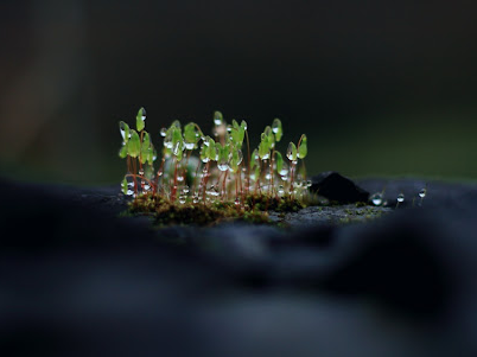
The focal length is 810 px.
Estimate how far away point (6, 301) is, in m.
0.060
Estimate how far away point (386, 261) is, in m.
0.062
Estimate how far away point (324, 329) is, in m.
0.059
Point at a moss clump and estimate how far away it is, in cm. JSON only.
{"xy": [211, 172], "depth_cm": 10.5}
